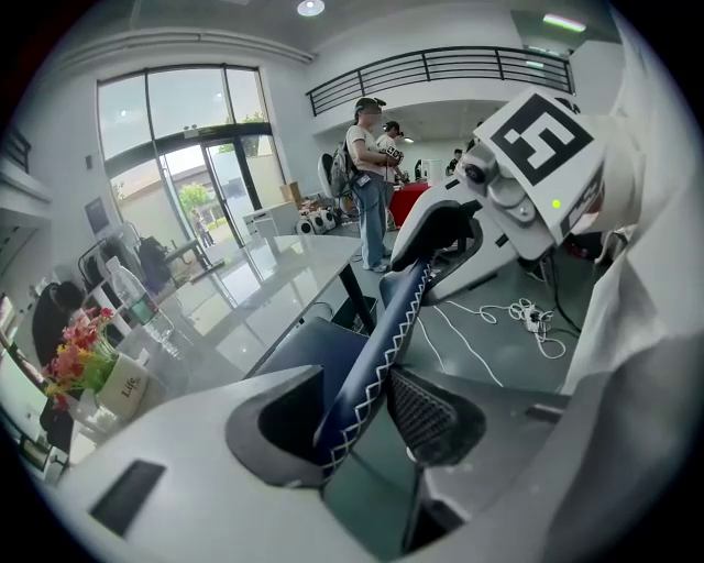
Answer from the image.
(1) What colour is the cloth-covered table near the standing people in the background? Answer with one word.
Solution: Red
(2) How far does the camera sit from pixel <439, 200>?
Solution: The estimated depth of pixel <439, 200> from the camera is 13.5 cm.
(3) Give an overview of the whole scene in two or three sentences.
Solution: The photo looks out from a gripper into a large white-walled room with tall windows, a glass door and a railed balcony. A glossy table on the left has a clear bottle and a white pot of flowers near it, while another gripper with a black-and-white square marker is on the right. People stand in the background, and white cables lie on the floor.
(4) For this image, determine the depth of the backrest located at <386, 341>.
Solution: The image puts the backrest located at <386, 341> at a depth of 10.2 cm.
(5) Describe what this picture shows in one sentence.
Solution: A fisheye view shows a gripper holding a dark blue padded piece with white zigzag stitching beside a glossy table in a bright indoor hall.
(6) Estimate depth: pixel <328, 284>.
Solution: Pixel <328, 284> sits 35.0 cm from the camera.
